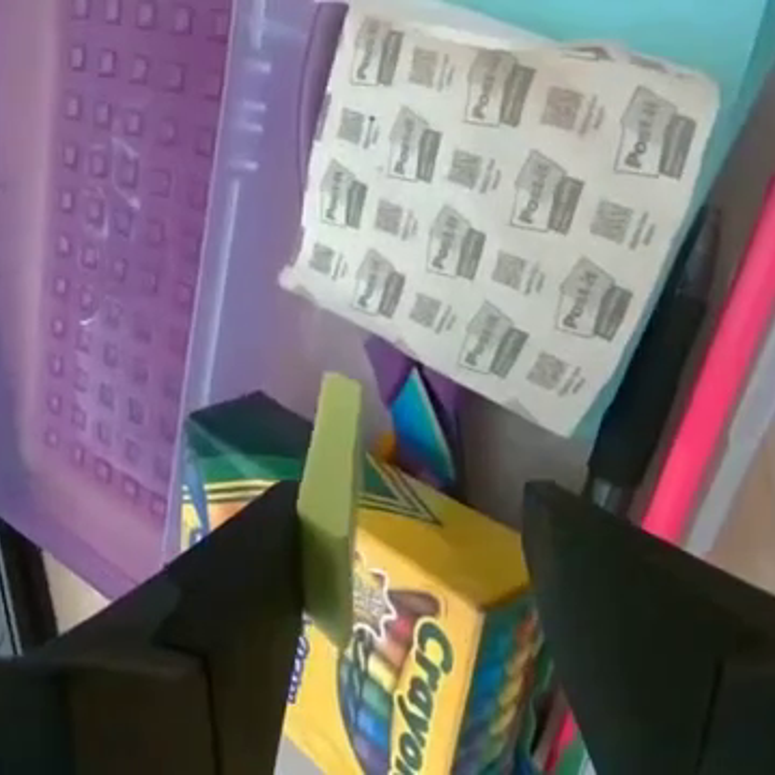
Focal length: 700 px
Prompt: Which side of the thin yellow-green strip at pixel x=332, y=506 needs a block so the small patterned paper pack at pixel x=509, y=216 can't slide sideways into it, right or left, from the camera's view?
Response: right

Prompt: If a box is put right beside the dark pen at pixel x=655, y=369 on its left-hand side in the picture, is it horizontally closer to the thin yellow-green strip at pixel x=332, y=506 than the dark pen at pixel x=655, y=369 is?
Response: yes

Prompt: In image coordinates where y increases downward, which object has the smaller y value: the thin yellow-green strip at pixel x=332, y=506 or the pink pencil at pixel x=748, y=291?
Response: the pink pencil

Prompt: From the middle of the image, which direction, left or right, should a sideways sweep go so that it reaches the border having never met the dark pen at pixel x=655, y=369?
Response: left

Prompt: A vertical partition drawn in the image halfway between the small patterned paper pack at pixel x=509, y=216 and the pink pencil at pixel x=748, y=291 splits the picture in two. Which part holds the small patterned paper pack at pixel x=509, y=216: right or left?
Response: left

